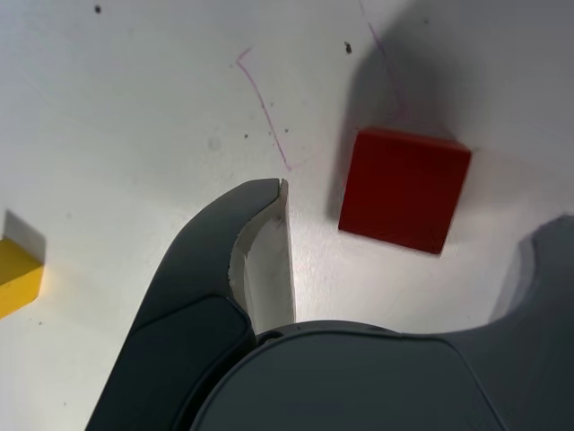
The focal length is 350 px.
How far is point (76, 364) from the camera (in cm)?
29.9
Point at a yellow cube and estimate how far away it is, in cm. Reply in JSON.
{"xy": [21, 269], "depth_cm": 26.1}
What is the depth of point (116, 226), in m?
0.23
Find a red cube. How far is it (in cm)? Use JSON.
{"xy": [405, 180], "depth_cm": 13.2}
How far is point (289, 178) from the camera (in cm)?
17.9
